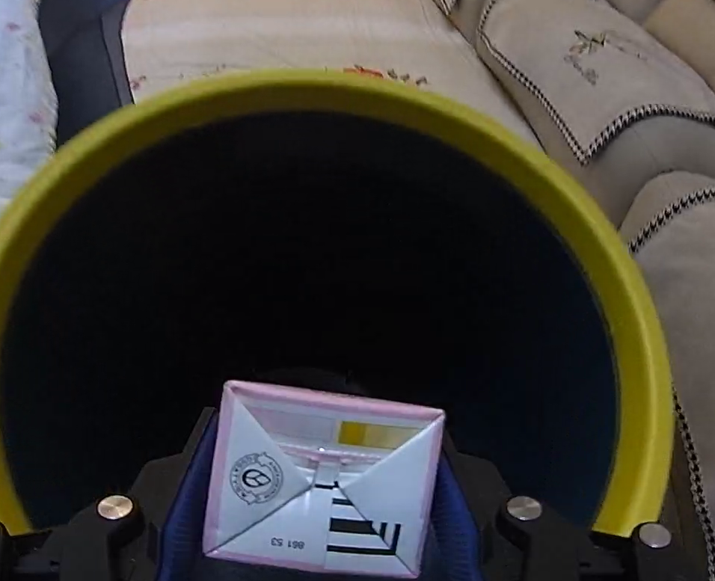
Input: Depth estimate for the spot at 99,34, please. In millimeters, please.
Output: 320mm.
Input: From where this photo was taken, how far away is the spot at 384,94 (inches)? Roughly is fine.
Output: 7in.
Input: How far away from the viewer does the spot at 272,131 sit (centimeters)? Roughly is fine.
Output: 19cm.
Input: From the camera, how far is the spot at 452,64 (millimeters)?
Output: 1119mm.
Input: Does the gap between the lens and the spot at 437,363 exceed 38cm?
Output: No.
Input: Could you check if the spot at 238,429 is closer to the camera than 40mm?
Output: No.
